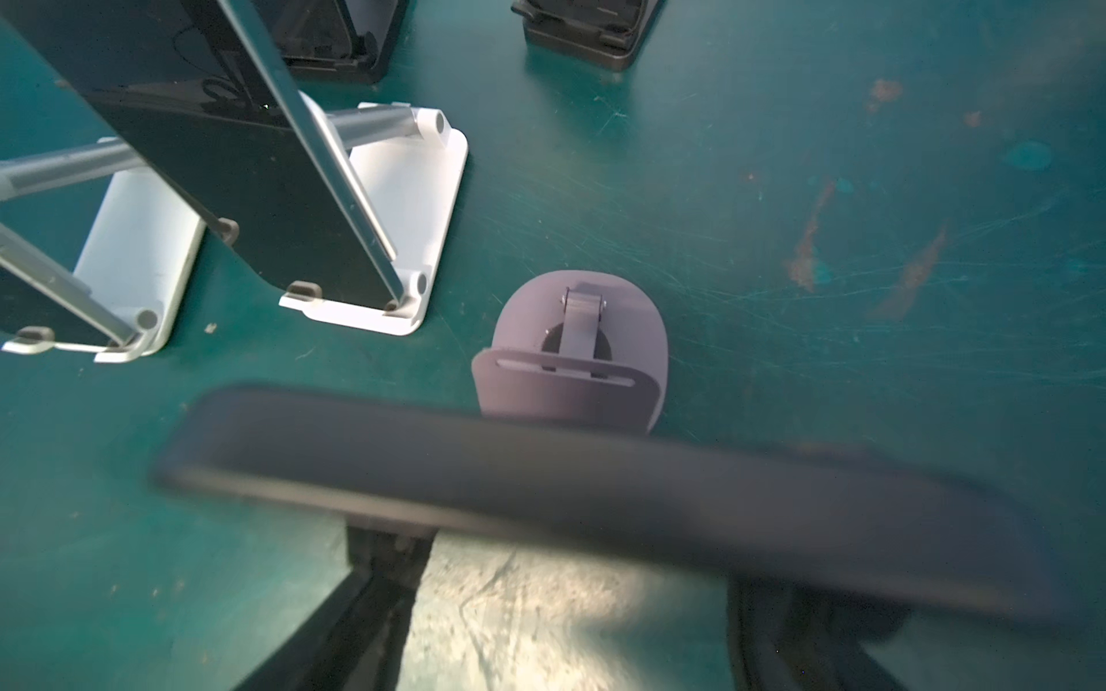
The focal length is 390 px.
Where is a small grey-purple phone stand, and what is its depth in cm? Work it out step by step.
Pixel: (633, 335)
Edges: (493, 337), (668, 359)
Apparent span = √((668 − 493)² + (359 − 337)²) = 176 px
Actual span ≈ 8.4 cm
Depth = focal length × actual span ÷ apparent span = 390 × 8.4 ÷ 176 = 18.6 cm
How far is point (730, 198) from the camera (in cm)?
19.8
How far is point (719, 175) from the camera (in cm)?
20.2
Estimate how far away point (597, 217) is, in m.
0.202
